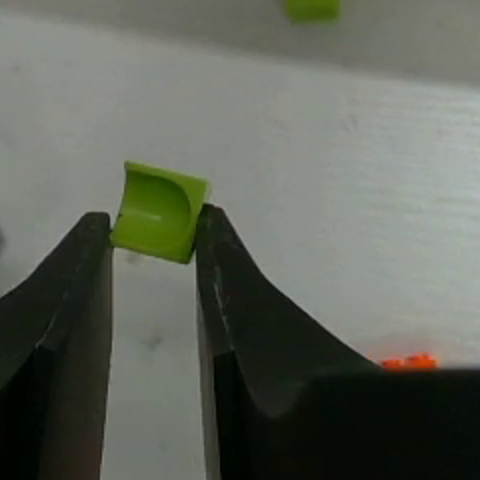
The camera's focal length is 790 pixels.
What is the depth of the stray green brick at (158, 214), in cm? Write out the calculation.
True size ≈ 1.6 cm
Opposite edges: (148, 255), (169, 172)
Size in pixels = √((169 − 148)² + (255 − 172)²) = 86 px
Distance from the camera = focal length × true size / size in pixels = 790 × 1.6 / 86 = 14.7 cm
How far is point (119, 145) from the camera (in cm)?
25.7
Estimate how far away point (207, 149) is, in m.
0.249
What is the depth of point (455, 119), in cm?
23.2
